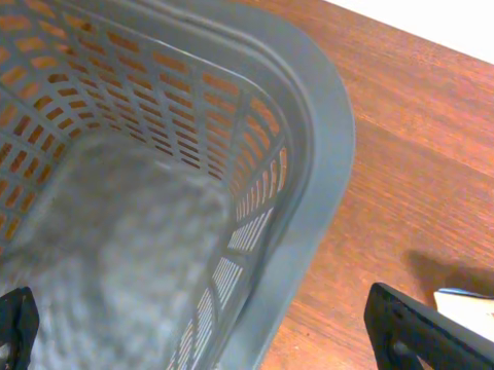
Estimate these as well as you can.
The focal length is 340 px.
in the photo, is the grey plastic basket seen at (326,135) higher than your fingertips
yep
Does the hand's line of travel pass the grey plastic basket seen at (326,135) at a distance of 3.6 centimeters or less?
nope
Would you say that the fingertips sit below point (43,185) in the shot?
yep
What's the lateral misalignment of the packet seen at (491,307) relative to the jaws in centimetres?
right by 31.9 centimeters
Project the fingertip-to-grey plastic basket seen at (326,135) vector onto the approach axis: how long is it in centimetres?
~6.8 centimeters
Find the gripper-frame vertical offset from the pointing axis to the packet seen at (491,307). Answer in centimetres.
down by 21.0 centimeters
